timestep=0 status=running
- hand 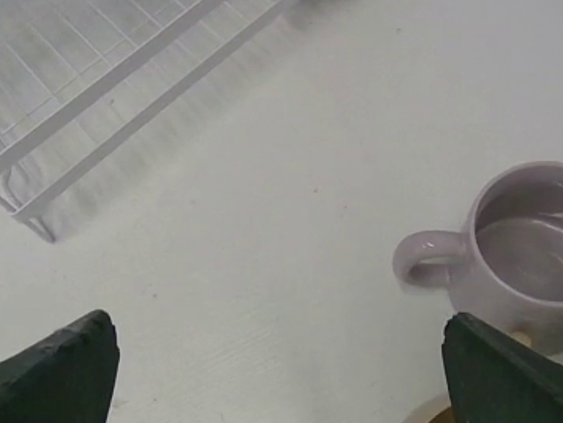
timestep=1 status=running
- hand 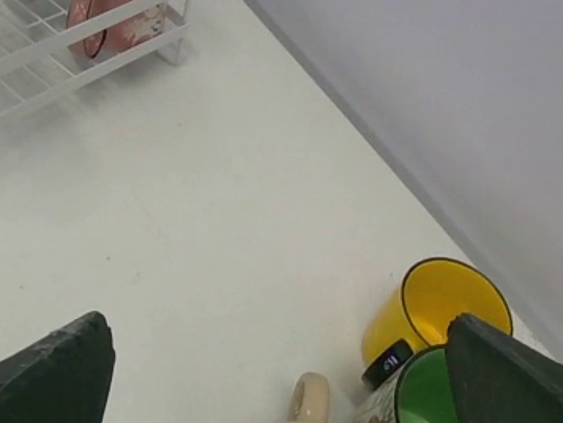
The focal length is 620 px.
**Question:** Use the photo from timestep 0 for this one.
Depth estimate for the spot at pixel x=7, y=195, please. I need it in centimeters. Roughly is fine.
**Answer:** 51

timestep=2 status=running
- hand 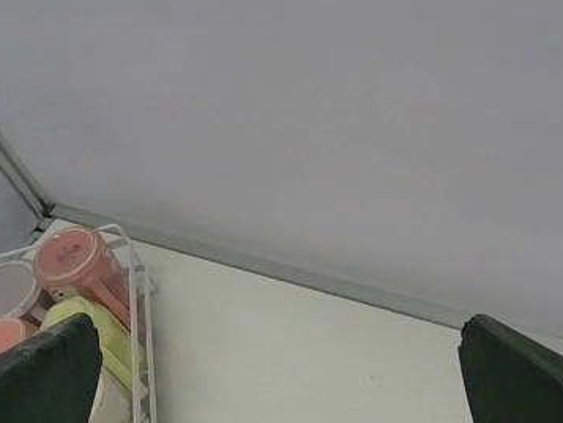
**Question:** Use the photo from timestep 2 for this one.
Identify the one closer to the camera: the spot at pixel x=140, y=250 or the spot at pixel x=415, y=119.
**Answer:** spot at pixel x=415, y=119

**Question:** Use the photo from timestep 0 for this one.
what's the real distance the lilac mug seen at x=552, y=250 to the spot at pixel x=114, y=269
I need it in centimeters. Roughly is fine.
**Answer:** 32

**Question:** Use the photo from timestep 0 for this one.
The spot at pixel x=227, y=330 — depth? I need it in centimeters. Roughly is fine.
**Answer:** 44

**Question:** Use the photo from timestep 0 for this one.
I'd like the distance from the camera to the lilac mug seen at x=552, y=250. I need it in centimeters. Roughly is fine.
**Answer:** 42

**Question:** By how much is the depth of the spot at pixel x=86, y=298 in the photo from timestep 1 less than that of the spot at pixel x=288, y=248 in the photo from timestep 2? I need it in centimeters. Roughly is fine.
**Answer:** 34

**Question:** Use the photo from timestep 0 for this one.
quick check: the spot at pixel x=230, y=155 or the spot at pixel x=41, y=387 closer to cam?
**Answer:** spot at pixel x=41, y=387

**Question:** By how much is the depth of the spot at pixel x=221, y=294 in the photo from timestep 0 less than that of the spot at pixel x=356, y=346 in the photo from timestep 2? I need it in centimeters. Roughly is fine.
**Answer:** 26

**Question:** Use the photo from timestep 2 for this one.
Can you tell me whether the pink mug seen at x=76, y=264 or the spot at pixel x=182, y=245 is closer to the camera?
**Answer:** pink mug seen at x=76, y=264

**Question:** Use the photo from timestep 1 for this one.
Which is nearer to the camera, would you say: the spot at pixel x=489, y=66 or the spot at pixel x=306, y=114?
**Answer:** spot at pixel x=489, y=66

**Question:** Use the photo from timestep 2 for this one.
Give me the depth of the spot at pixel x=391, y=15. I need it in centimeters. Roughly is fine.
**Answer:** 48

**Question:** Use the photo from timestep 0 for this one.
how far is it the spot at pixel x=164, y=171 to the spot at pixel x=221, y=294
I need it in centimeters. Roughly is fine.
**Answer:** 12

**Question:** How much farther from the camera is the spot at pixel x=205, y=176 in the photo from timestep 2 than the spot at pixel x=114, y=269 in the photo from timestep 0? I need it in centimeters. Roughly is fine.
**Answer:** 29

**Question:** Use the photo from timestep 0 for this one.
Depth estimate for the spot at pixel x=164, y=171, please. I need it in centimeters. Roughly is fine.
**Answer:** 51

